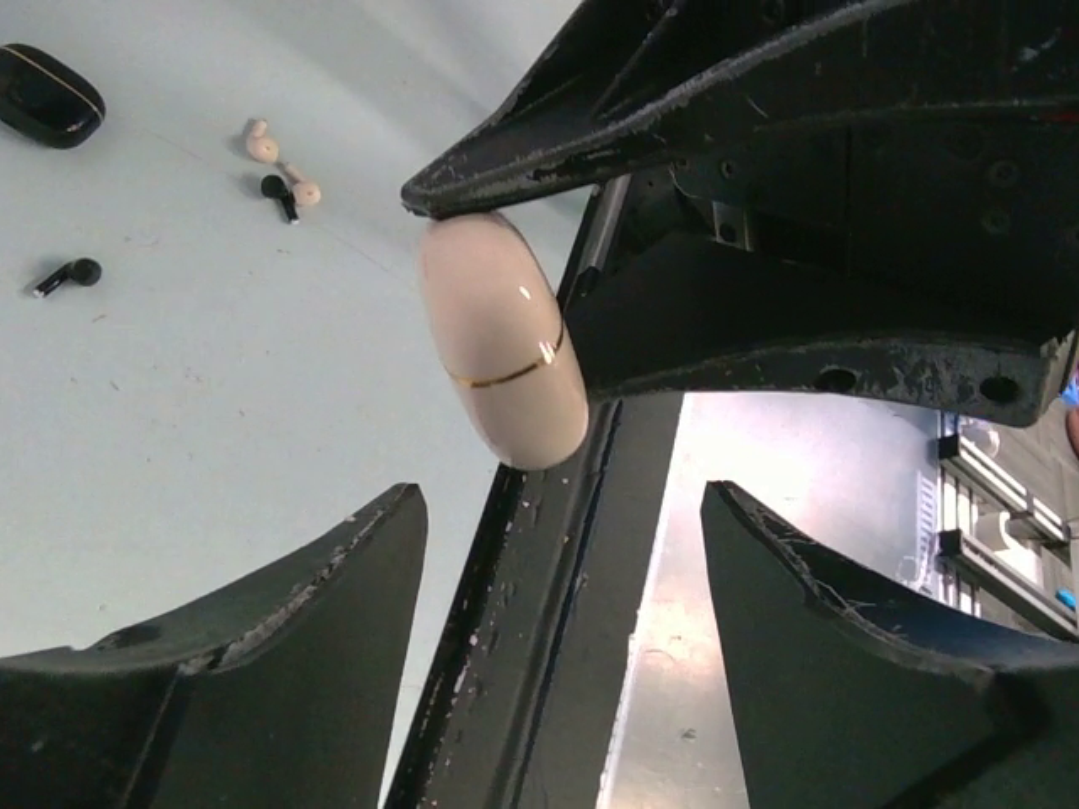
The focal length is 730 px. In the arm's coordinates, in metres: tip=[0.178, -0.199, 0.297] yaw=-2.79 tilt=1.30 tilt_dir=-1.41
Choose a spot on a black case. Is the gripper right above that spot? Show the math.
Black case: pixel (29, 88)
Where the gripper would land: (249, 612)
Offset right in the image ≈ -0.151 m
Offset up in the image ≈ 0.250 m
Image right, in the arm's axes = (cos(yaw), sin(yaw)) = (cos(-2.79), sin(-2.79)) = (-0.939, -0.344)
Image up, in the arm's axes = (-sin(yaw), cos(yaw)) = (0.344, -0.939)
Move = offset right · image right + offset up · image up = -0.151 · (-0.939, -0.344) + 0.250 · (0.344, -0.939) = (0.228, -0.183) m
Goal = tip + move = (0.178, -0.199) + (0.228, -0.183) = (0.406, -0.382) m
Distance to move = √(0.228² + (-0.183)²) = 0.292 m
Lined up (within 0.02 m)? 0.292 ≥ 0.02, so no
